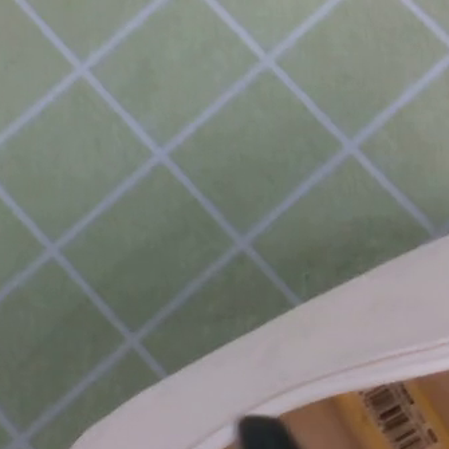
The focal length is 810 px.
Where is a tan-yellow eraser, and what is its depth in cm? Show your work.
Position in the image: (394, 429)
Endpoints: (362, 446), (430, 407)
Size in pixels = sqrt((430 - 362)^2 + (446 - 407)^2) = 78 px
Physical size: about 2.7 cm
Depth = focal length * physical size / size in pixels = 810 * 2.7 / 78 = 28.0 cm
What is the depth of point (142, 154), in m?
0.298
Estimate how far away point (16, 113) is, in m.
0.300
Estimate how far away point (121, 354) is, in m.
0.288
